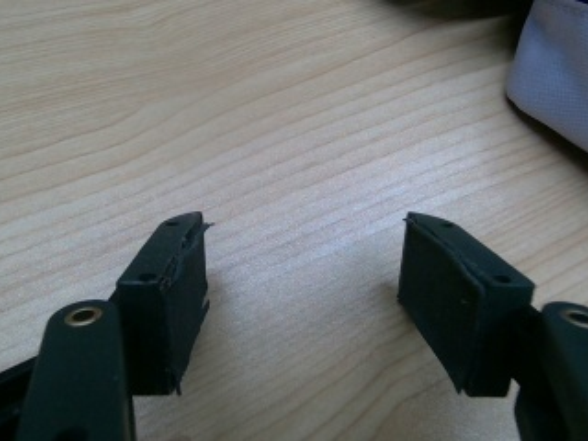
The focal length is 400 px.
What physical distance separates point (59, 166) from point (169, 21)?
83mm

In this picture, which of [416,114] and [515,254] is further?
[416,114]

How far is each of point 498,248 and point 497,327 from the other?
0.198 feet

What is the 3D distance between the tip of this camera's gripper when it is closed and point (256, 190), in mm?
25

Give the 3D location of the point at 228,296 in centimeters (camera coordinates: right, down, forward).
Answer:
(-1.8, 2.1, 10.8)

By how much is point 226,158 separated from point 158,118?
3.1 cm

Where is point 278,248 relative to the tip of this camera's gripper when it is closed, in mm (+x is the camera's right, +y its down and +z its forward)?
(-6, 1, 2)

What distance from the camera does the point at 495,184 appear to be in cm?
13.2

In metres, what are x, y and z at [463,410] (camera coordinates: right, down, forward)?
(0.040, 0.045, 0.097)

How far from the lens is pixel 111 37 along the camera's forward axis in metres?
0.16

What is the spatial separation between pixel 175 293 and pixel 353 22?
0.484ft

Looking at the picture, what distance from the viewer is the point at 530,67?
0.14m

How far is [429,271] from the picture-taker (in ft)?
0.27

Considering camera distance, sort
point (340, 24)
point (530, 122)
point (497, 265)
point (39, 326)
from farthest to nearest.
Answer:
point (340, 24) → point (530, 122) → point (39, 326) → point (497, 265)

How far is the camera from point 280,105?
0.14 m

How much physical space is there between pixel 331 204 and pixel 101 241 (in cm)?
7.0

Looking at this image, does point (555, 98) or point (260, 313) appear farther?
point (555, 98)

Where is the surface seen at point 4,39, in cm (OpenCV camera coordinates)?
(-12.1, -7.6, 15.7)

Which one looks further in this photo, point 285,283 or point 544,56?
point 544,56

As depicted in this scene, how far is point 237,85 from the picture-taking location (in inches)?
5.88

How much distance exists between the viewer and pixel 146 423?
9.1 centimetres

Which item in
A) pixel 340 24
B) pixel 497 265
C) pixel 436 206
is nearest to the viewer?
pixel 497 265

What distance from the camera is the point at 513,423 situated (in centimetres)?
9.6

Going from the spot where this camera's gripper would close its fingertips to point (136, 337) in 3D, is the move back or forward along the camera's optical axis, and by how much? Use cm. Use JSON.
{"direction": "back", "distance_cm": 4.6}

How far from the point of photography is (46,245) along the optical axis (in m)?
0.11

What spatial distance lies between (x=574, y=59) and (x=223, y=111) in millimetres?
113

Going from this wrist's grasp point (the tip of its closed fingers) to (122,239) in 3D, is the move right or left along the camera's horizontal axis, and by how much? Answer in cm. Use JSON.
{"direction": "left", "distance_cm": 5.2}
